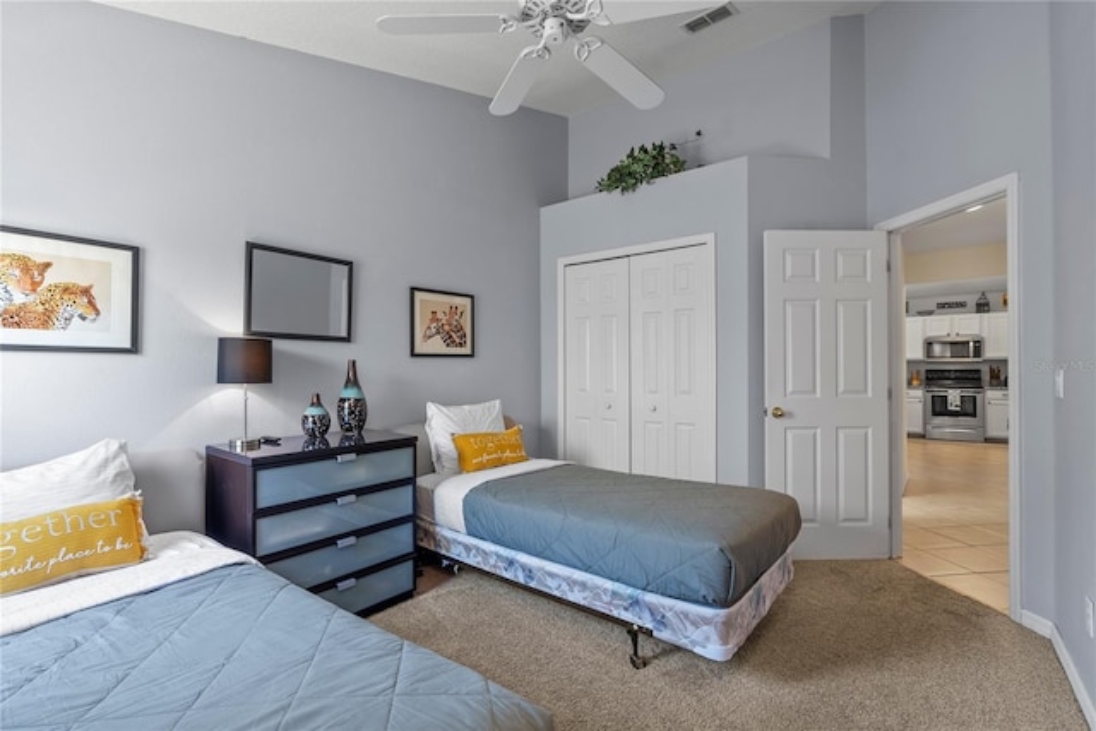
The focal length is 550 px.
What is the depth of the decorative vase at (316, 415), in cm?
291.2
